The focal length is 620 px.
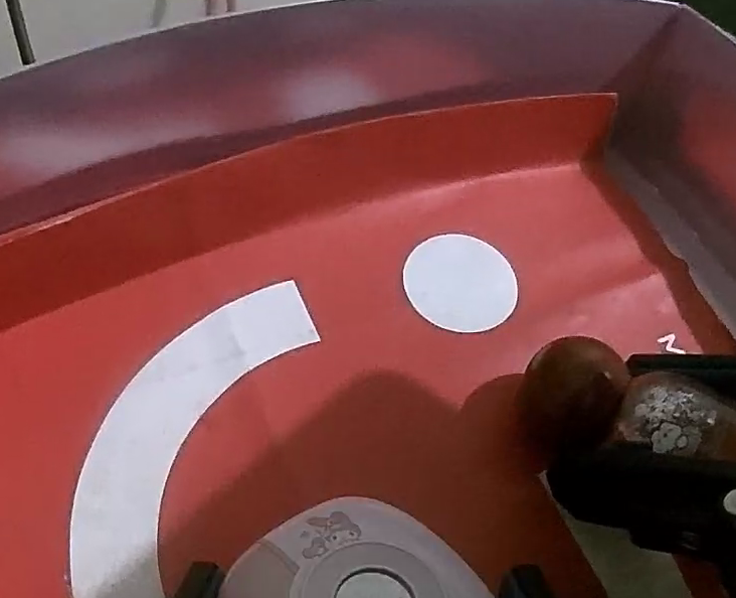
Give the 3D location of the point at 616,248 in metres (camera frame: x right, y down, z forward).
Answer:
(0.077, -0.018, 0.184)

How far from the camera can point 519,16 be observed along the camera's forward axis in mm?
159

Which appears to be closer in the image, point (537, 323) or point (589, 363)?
point (589, 363)

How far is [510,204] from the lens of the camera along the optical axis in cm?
18.7

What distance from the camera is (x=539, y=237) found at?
0.597 ft

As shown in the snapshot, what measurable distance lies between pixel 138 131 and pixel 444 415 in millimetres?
99

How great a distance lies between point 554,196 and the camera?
19.2 cm

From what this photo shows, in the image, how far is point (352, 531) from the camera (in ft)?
0.34

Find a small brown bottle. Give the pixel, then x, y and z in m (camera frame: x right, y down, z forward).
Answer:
[679,413], at (0.066, 0.022, 0.119)

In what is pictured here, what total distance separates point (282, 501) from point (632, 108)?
0.18 m

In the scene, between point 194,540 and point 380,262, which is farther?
point 380,262

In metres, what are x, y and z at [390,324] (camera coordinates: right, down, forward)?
(0.006, 0.006, 0.159)

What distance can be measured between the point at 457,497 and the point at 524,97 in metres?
0.12

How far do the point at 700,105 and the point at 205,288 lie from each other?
168mm

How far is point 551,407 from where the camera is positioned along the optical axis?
131 mm

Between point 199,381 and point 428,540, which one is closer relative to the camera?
point 428,540

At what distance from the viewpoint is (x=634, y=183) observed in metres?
0.20

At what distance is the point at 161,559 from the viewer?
0.12 meters
